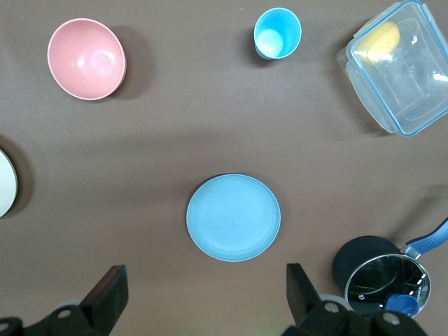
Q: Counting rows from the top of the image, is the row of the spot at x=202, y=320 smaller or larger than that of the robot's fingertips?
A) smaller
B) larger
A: B
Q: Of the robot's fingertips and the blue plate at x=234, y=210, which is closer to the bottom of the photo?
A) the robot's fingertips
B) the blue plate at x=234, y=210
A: A
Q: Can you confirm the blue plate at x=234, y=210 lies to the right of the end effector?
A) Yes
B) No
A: A
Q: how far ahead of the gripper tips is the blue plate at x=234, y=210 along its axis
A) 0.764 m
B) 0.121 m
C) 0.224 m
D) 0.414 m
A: D
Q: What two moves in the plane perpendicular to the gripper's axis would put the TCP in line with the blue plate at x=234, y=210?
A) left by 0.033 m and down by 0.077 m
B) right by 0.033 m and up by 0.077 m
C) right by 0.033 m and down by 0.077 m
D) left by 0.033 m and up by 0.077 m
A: C
